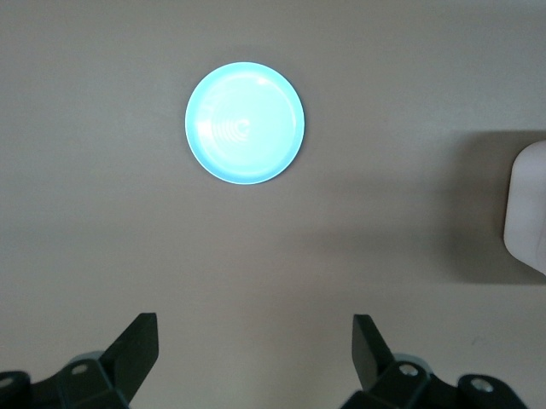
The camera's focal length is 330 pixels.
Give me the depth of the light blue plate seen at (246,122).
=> Roughly 0.523 metres from the viewpoint.
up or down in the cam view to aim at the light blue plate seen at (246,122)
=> Looks like up.
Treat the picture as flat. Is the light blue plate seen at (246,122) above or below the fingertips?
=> In the picture, the light blue plate seen at (246,122) is above the fingertips.
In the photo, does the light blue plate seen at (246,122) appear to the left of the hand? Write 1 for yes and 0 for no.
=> 1
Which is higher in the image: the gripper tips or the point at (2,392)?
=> In the image, the gripper tips appear higher than the point at (2,392).
